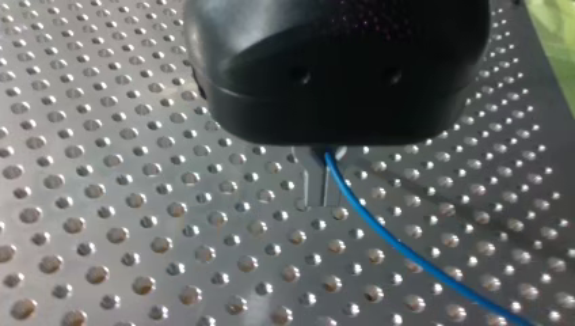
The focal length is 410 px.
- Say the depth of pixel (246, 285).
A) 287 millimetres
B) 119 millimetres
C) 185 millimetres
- C)
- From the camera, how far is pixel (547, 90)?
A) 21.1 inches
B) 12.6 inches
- B)
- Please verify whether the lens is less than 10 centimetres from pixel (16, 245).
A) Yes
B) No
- B)
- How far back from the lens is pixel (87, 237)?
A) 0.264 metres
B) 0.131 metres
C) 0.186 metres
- C)
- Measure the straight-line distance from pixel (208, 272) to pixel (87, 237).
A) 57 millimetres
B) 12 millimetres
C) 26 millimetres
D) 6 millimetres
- A)
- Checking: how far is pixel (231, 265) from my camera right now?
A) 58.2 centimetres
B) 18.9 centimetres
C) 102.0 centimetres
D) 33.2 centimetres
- B)
